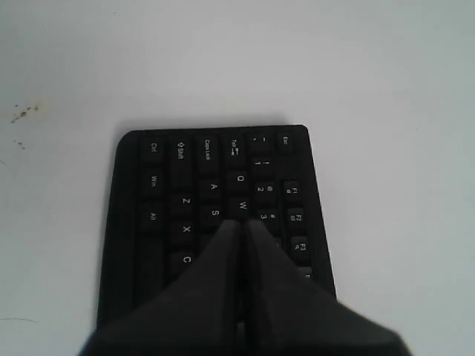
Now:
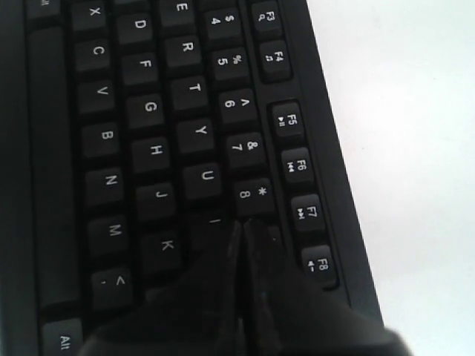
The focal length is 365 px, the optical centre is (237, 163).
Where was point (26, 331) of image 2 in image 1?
out of view
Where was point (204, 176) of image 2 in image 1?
out of view
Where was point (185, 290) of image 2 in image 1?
on the gripper
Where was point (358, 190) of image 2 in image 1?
out of view
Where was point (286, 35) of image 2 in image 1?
[312, 259]
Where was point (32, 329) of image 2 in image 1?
out of view
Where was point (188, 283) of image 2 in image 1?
on the gripper
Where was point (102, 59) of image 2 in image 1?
[188, 266]
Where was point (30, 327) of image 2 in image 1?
out of view
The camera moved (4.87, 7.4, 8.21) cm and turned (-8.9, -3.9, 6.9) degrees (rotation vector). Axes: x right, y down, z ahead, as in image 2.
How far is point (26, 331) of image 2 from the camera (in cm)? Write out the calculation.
Match in image 1: out of view, so can't triangulate
Estimated depth ≈ 13.2 cm
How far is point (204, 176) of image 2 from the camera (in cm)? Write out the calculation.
Match in image 1: out of view, so can't triangulate
Estimated depth ≈ 14.4 cm
